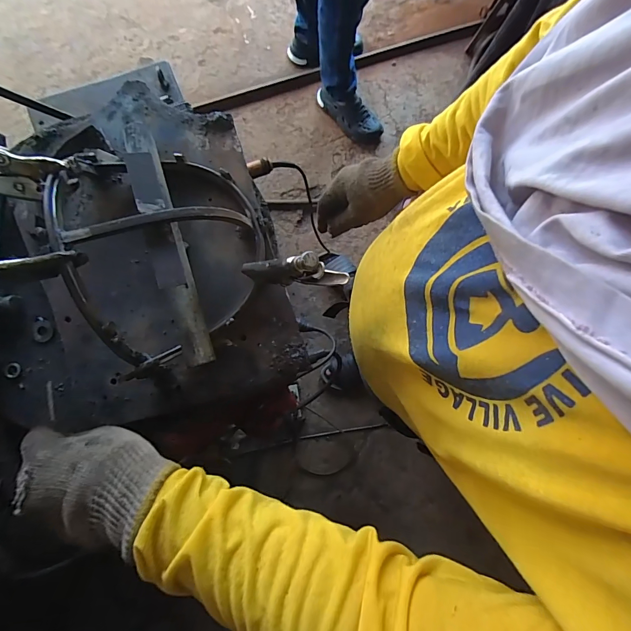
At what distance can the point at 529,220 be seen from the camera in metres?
0.194

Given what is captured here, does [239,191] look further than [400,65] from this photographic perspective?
No

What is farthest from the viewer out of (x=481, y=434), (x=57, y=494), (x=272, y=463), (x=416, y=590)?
(x=272, y=463)

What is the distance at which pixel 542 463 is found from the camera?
6.85 inches

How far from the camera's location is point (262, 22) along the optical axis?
58.01 inches

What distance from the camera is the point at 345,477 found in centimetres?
123.8

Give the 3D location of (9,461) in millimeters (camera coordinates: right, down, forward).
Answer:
(-379, 181, 461)

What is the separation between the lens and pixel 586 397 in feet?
0.507

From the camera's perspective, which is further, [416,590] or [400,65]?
[400,65]

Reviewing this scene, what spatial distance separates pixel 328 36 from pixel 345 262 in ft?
2.181

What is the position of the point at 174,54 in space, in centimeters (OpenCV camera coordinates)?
(-54.2, -100.6, 143.3)

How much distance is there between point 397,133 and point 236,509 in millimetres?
1430

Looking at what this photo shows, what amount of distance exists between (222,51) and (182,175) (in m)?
1.307

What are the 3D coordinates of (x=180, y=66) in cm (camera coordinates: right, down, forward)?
(-50.9, -93.6, 139.6)

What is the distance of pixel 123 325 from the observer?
449 mm

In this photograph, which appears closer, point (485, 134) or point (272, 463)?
point (485, 134)

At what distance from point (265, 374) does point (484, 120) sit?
0.330 meters

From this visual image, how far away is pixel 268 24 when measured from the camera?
147.1 cm

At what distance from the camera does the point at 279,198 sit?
1338mm

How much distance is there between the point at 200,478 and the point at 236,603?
0.085m

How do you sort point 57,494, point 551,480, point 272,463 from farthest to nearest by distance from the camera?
1. point 272,463
2. point 57,494
3. point 551,480

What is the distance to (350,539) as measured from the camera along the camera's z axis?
0.279m

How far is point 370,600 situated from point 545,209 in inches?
9.92
